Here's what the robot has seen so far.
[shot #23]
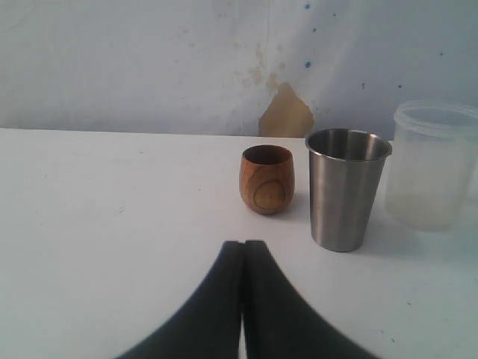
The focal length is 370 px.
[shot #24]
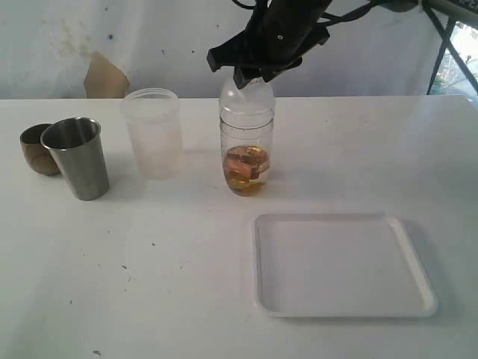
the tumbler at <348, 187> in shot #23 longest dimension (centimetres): 14
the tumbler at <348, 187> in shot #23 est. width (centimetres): 7
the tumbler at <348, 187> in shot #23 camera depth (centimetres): 38
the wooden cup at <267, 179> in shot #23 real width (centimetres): 7
